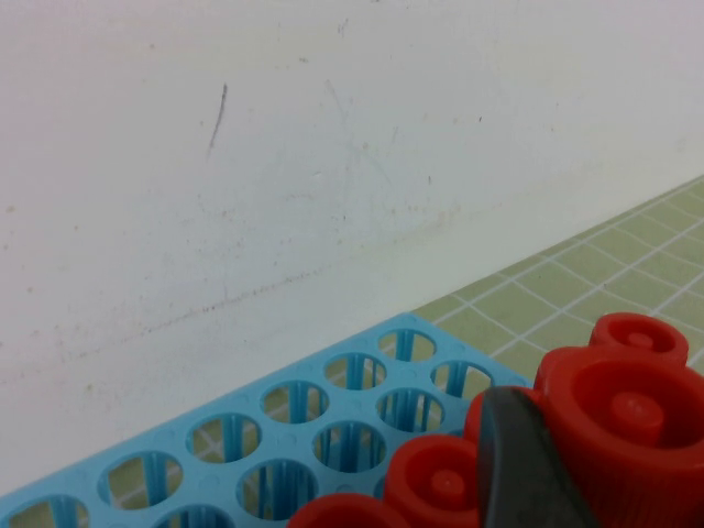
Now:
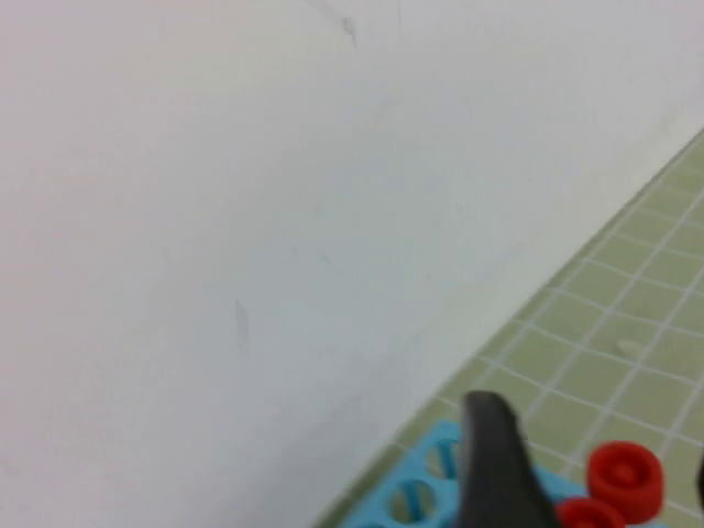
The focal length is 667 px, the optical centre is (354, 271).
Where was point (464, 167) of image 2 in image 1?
[498, 72]
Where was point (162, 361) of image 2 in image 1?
[124, 117]
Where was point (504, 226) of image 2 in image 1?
[517, 163]
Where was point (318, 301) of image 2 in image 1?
[314, 141]
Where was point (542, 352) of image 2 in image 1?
[524, 307]
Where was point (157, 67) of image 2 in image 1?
out of view
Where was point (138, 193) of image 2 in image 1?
out of view
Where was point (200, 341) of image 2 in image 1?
[174, 116]
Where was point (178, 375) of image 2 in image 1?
[138, 146]
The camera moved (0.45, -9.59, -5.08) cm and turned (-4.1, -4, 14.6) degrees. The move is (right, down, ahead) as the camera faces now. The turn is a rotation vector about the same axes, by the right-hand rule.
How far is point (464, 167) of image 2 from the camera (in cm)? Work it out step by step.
Match in image 1: (498, 72)
Lens distortion: small
Corrected for the turn = (498, 72) rotated by (4.1, 4, -14.6) degrees = (488, -22)
Disparity in y = -22 - 167 = -189 px
Pixels from centre = -22 - 271 = -293 px
Depth = (focal length * move down - pixels from centre * move ahead) / disparity = (667 * (-9.59) - (-293) * (-5.08)) / (-189) = (-6396.53 - 1488.44) / (-189) = -7884.97 / (-189) = 41.7 cm
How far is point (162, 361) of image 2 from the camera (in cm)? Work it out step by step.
Match in image 1: (124, 117)
Lens distortion: small
Corrected for the turn = (124, 117) rotated by (4.1, 4, -14.6) degrees = (134, 128)
Disparity in y = 128 - 361 = -233 px
Pixels from centre = 128 - 271 = -143 px
Depth = (focal length * move down - pixels from centre * move ahead) / disparity = (667 * (-9.59) - (-143) * (-5.08)) / (-233) = (-6396.53 - 726.44) / (-233) = -7122.97 / (-233) = 30.6 cm
